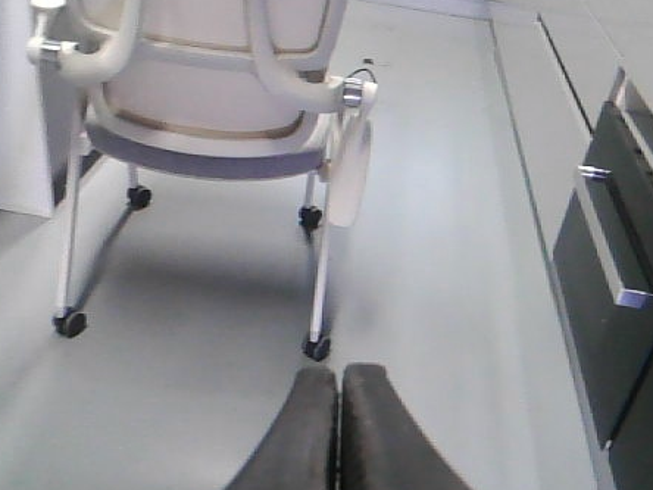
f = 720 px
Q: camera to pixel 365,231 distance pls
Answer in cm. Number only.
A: 189.0
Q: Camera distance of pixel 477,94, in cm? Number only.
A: 284.1
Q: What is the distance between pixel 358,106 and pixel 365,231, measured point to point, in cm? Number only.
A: 70.8
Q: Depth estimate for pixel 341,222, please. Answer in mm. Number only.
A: 1295
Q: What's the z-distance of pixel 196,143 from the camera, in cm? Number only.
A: 120.9
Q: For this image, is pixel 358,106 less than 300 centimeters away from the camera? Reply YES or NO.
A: YES
